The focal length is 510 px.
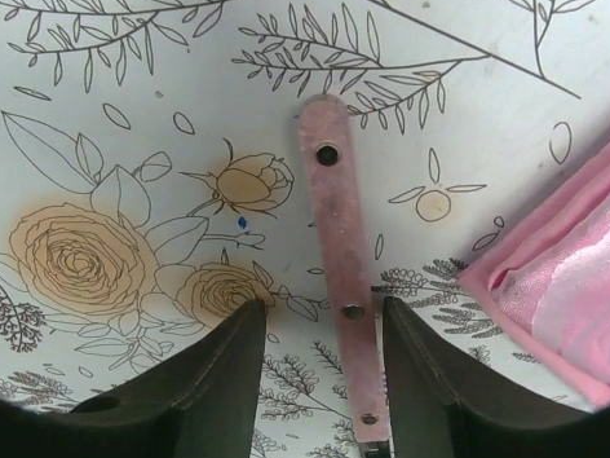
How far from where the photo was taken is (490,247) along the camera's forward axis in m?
0.136

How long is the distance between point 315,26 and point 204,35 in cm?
2.4

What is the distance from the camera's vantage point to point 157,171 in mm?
128

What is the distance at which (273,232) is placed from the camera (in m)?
0.137

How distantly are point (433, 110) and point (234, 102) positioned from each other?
46 millimetres

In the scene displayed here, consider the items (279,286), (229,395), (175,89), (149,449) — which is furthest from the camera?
(279,286)

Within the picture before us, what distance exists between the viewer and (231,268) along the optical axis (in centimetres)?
14.4

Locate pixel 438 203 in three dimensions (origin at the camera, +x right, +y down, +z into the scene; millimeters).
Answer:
(34, -6, 130)

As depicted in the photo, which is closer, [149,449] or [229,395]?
[149,449]

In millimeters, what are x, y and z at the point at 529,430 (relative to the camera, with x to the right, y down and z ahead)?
(19, 17, 42)

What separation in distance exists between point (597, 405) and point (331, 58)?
14.1cm

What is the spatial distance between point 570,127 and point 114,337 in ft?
0.466

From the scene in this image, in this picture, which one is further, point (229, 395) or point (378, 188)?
point (378, 188)

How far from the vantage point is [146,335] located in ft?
0.524

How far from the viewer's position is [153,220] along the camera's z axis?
13.6 cm

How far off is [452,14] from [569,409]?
79 millimetres

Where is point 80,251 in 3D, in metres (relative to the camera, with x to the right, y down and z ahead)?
(-0.062, 0.006, 0.143)

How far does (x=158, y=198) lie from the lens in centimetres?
13.2

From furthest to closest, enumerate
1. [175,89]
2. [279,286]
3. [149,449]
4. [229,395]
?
1. [279,286]
2. [175,89]
3. [229,395]
4. [149,449]

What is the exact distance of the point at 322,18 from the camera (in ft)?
0.351

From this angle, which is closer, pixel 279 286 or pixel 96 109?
pixel 96 109

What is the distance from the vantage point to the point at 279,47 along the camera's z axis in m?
0.111

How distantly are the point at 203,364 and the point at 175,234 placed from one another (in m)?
0.053
